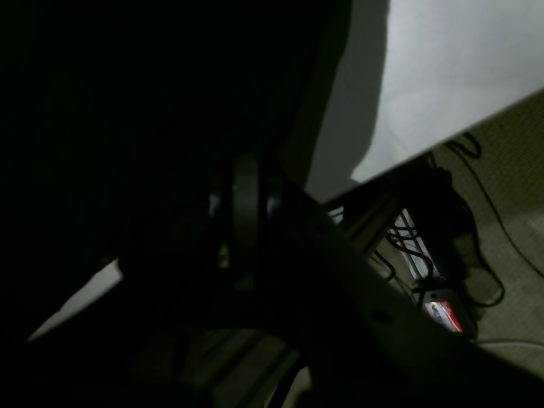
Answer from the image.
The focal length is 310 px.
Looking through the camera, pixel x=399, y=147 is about 4.9 inches away.
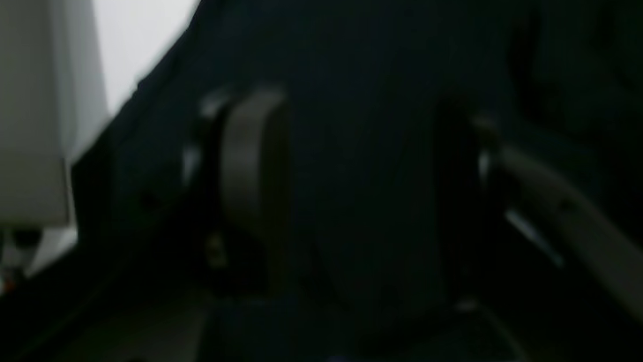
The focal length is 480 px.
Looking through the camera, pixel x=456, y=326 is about 8.9 inches away.
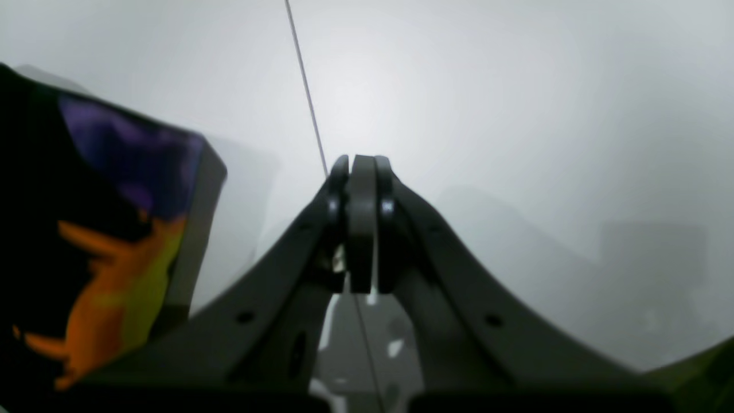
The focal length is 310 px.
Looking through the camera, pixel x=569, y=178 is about 6.8 inches away.
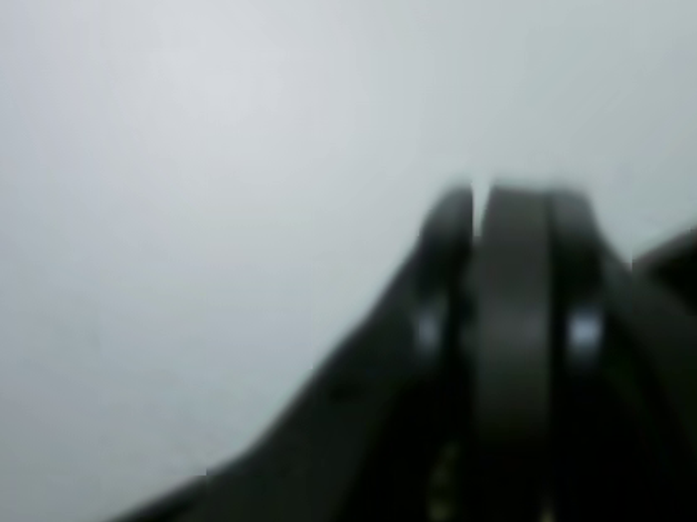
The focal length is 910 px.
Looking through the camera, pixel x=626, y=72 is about 6.2 inches away.
